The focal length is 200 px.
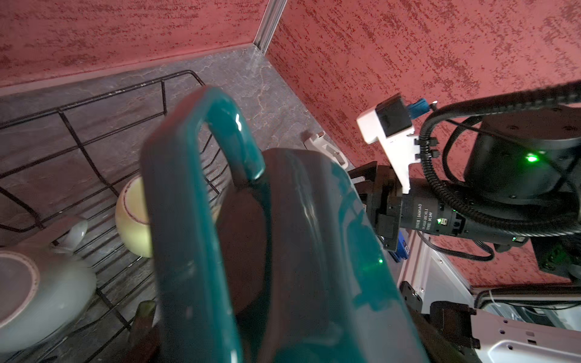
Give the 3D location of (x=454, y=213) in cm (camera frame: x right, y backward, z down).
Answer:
(16.6, -20.4, 3.1)

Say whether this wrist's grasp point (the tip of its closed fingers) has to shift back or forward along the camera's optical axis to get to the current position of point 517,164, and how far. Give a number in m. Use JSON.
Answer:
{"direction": "forward", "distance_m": 0.061}

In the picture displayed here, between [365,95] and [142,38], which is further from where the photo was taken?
[365,95]

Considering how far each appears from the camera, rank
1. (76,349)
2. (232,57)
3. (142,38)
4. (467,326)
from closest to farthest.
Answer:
(76,349), (467,326), (142,38), (232,57)

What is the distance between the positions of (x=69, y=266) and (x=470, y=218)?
37.5cm

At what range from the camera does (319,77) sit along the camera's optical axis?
2.023 ft

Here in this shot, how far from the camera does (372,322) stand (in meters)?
0.057

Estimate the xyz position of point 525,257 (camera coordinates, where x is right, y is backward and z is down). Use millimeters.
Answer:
(618, -530, 190)

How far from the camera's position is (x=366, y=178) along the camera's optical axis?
0.277 metres

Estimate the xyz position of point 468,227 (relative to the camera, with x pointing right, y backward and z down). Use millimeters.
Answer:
(179, -202, 44)

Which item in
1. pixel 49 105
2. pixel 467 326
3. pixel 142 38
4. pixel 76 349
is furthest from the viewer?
pixel 142 38

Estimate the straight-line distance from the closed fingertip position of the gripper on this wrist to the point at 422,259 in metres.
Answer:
0.656

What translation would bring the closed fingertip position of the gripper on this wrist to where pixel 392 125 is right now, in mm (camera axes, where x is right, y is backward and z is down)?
(102, -105, -101)

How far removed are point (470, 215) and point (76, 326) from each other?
1.424 feet

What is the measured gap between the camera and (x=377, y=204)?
0.220 metres

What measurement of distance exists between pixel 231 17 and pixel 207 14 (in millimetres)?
76

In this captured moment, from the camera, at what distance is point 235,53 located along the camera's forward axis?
55.4cm

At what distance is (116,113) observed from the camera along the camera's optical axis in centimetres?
34.7

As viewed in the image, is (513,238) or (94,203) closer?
(513,238)

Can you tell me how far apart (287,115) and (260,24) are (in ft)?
0.928

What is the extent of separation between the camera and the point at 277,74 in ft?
1.993

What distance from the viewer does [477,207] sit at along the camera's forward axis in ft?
0.641

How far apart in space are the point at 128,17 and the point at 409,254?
0.798 metres

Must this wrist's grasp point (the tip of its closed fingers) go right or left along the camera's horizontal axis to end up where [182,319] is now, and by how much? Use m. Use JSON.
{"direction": "left", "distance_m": 0.022}

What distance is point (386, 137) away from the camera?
0.675ft

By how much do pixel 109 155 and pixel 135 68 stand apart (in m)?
0.186

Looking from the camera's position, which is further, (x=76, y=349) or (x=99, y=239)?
(x=99, y=239)
